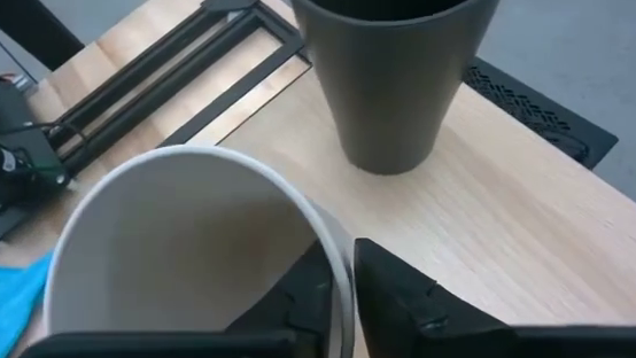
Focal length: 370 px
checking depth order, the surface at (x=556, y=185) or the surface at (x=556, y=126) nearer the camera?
The surface at (x=556, y=185)
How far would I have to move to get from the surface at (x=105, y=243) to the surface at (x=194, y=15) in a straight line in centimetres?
46.9 cm
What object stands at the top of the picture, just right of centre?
a dark grey cup
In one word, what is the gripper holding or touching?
cup
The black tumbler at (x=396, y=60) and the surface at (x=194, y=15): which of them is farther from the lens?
The surface at (x=194, y=15)
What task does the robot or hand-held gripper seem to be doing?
picking up or moving a cup
